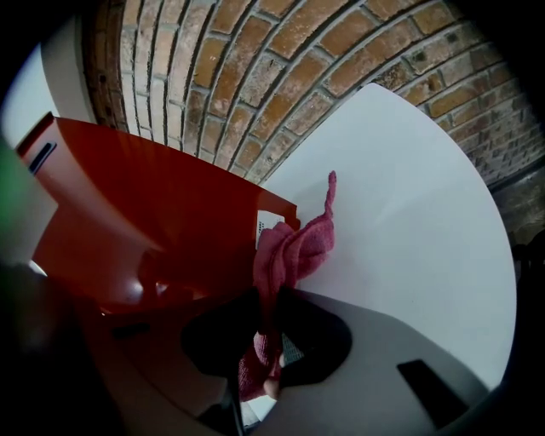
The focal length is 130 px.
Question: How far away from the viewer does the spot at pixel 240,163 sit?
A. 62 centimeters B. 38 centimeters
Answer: B

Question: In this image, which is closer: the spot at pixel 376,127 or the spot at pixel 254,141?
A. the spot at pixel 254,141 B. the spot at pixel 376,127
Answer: B

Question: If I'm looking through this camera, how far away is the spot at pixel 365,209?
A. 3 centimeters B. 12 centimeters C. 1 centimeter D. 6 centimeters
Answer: B

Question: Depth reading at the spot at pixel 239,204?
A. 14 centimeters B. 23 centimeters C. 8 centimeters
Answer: A

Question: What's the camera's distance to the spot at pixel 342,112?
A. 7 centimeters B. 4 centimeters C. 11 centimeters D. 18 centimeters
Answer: D

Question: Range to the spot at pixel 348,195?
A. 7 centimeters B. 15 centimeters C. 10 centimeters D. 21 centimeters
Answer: B

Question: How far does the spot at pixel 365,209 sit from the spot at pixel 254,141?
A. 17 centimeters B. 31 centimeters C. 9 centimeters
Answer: B

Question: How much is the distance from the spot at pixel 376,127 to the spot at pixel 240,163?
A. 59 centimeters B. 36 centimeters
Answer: B

